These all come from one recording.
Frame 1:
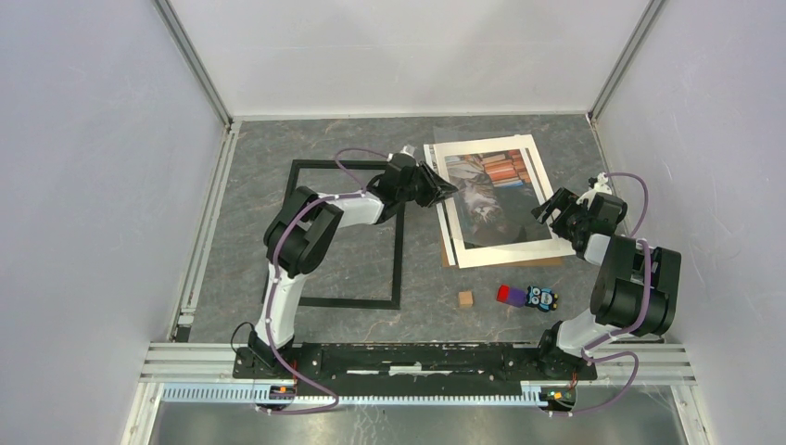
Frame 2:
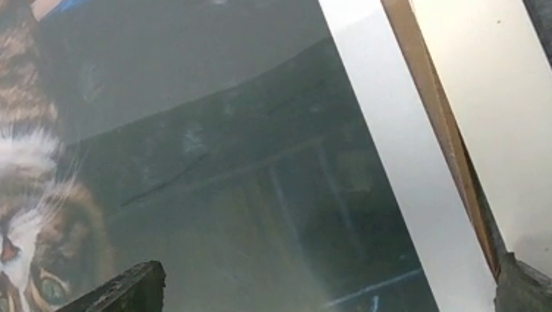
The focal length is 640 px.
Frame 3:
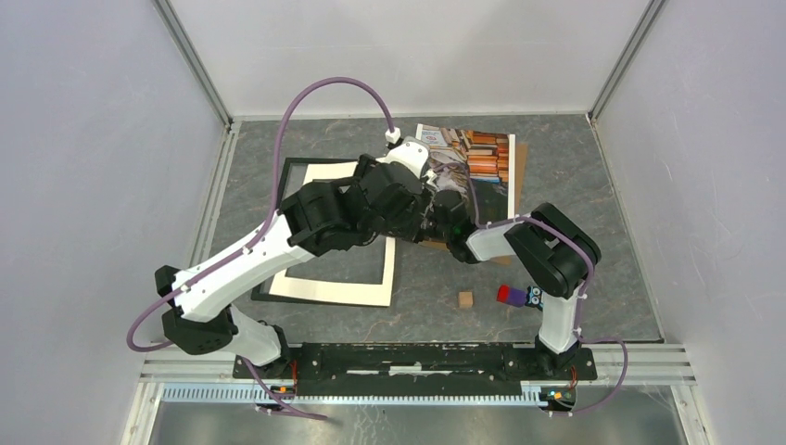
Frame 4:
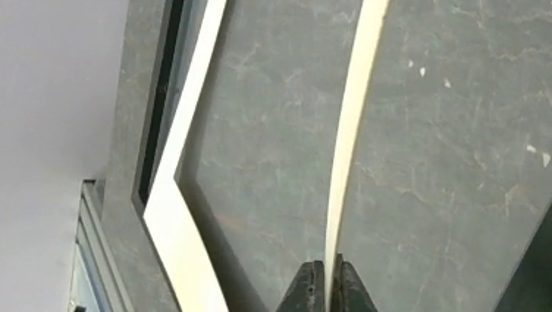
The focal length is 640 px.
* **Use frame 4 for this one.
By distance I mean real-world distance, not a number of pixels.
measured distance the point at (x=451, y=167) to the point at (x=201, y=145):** 0.219 meters.
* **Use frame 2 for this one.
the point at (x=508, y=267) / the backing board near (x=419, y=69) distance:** 0.056 meters.
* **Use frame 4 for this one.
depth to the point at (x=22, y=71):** 0.635 meters.
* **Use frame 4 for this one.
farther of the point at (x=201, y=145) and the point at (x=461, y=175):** The point at (x=201, y=145).
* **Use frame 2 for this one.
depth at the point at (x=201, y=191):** 0.201 meters.
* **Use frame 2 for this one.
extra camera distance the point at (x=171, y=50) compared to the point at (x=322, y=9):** 0.032 meters.
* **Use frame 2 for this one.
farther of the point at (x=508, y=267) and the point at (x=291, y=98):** The point at (x=291, y=98).
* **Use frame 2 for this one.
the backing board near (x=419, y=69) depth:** 0.161 meters.
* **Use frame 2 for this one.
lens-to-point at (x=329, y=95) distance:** 0.176 meters.
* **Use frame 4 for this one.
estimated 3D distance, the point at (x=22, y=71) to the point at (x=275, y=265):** 0.428 meters.
